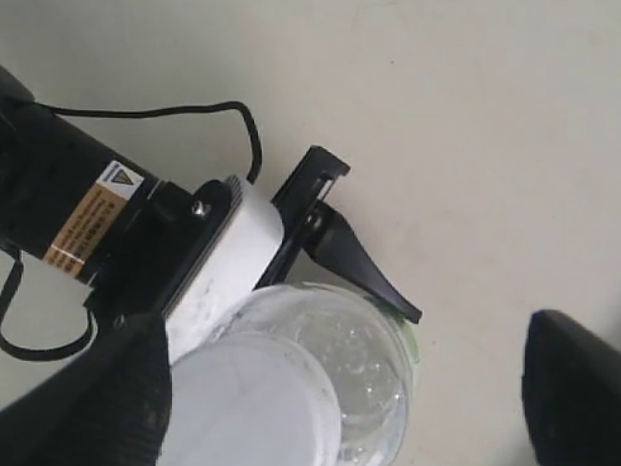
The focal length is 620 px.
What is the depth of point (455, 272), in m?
0.357
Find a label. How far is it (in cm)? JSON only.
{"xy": [98, 209], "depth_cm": 26.3}
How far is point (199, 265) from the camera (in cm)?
21.0
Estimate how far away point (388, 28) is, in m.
0.395
